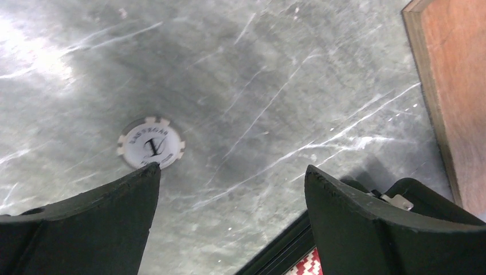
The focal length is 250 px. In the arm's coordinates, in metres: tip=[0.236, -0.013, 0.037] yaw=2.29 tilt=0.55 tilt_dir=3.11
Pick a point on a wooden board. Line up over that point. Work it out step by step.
Wooden board: pixel (444, 22)
Going straight down, the gripper lands at: (216, 144)
Gap right in the picture: about 0.172 m
Gap up in the picture: about 0.078 m
Picture right, in the arm's axes = (cos(yaw), sin(yaw)) = (cos(2.29), sin(2.29)) = (-0.659, 0.752)
Picture up, in the arm's axes = (-sin(yaw), cos(yaw)) = (-0.752, -0.659)
Move = gap right * picture right + gap up * picture up = 0.172 * (-0.659, 0.752) + 0.078 * (-0.752, -0.659) = (-0.172, 0.078) m
Goal = tip + move = (0.236, -0.013) + (-0.172, 0.078) = (0.064, 0.065) m
Length of the move = sqrt((-0.172)^2 + 0.078^2) = 0.189 m
Already lined up (within 0.02 m)? 0.189 >= 0.02, so no
